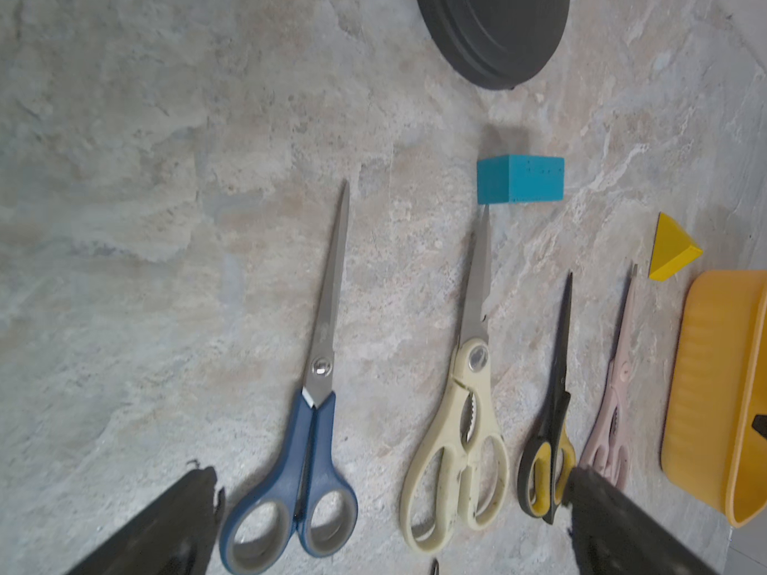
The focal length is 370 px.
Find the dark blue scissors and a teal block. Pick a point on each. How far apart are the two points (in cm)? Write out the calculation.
Dark blue scissors: pixel (304, 478), depth ~ 17.9 cm
Teal block: pixel (515, 178), depth ~ 20.7 cm
Offset in the image plane ~ 17.8 cm
Depth offset = 20.7 - 17.9 = 2.8 cm
Straight-line distance = sqrt(offset in the image plane**2 + depth offset**2) = sqrt(17.8**2 + 2.8**2) = 18.0 cm
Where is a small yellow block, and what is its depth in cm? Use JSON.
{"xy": [675, 252], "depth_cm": 33.8}
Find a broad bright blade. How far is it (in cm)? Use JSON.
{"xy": [322, 350], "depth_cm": 17.7}
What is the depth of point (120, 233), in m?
0.14
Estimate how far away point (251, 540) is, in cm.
17.3
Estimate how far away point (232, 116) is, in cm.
15.1
